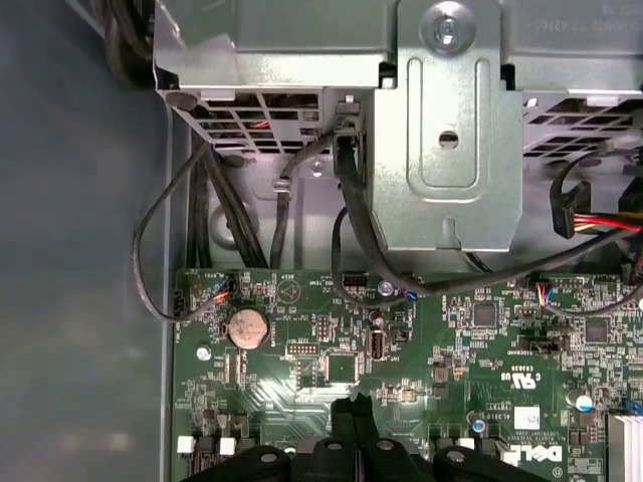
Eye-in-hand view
Prompt: Distance between the metal drive cage at (448, 130) and the surface at (93, 250) please
Answer in a sentence.
Response: I'd say 13.0 centimeters.

Prompt: Depth estimate for the metal drive cage at (448, 130), please. Answer in a sentence.
Response: The camera is 12.7 centimeters from the metal drive cage at (448, 130).

Prompt: camera to the surface at (108, 158) distance pls
Tell me briefly.
Response: Roughly 15.0 centimeters from the viewpoint.

Prompt: Estimate the distance from the camera to the surface at (176, 444). Answer in a sentence.
Response: It's 20.4 centimeters away.

Prompt: I'm trying to tell which is farther from the camera, the surface at (198, 22) or the surface at (139, 329). Tell me briefly.
Response: Looks like the surface at (139, 329).

